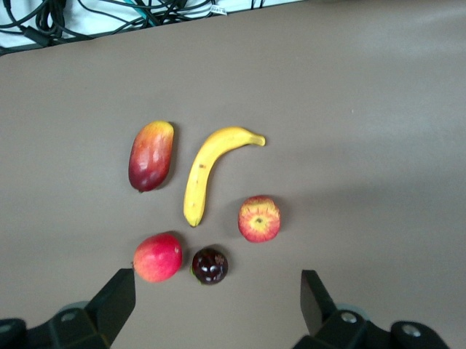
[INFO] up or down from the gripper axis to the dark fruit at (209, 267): down
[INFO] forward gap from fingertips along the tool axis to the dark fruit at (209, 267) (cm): 28
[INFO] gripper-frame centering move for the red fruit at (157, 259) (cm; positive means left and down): [11, 9]
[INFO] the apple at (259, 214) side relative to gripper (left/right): right
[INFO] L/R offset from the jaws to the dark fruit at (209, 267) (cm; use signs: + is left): 3
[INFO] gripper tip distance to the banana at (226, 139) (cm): 32
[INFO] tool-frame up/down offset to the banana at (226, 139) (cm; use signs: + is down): -10
